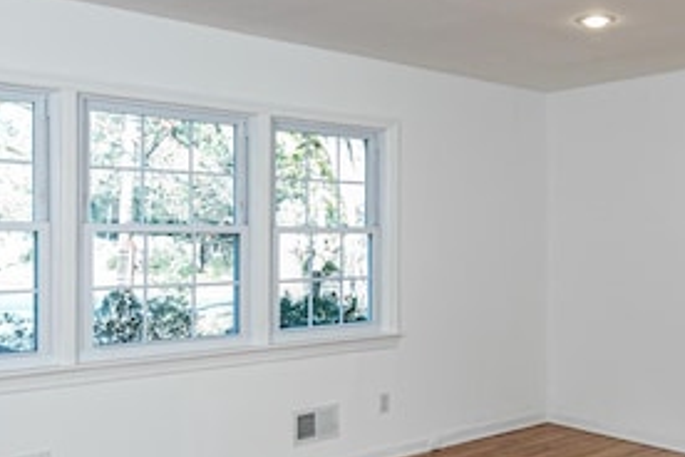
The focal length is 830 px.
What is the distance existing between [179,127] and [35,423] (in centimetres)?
166

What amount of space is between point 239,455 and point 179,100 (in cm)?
193

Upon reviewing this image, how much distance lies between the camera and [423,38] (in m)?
4.68

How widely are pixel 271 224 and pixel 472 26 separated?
1582 millimetres

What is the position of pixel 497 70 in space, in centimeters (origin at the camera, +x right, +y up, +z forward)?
(103, 103, 549)

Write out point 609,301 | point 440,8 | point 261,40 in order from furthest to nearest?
1. point 609,301
2. point 261,40
3. point 440,8

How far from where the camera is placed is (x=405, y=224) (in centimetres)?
543

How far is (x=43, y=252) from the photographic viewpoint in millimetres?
4221

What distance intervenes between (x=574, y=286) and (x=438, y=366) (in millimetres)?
1266

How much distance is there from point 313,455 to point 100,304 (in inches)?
59.6

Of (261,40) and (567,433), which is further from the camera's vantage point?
(567,433)

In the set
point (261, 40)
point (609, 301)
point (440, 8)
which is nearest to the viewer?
point (440, 8)

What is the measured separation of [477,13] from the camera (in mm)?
4119

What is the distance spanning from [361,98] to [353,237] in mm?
863

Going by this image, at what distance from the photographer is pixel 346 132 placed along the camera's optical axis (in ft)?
17.5

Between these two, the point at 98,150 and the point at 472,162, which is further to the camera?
the point at 472,162

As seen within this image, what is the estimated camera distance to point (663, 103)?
5389 millimetres

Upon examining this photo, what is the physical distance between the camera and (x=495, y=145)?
5.94 metres

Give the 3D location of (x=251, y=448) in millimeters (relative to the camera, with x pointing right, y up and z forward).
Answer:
(-493, -1239, 4728)

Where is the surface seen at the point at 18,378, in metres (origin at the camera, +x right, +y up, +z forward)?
(-1.46, -0.70, 4.05)

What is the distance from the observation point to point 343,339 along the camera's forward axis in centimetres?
512

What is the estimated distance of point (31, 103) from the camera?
4258 millimetres

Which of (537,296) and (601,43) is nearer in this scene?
(601,43)
